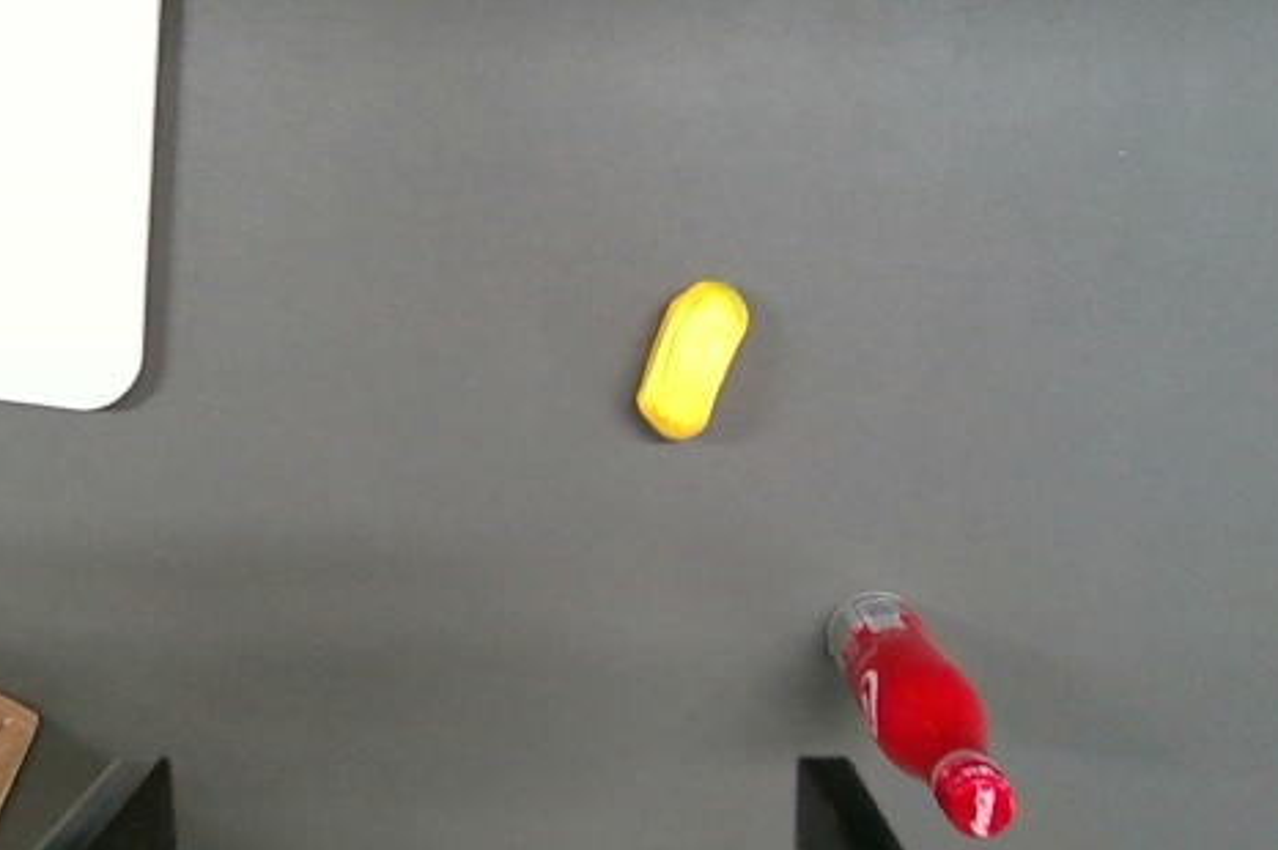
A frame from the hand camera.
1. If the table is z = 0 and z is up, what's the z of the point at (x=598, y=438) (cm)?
0.0 centimeters
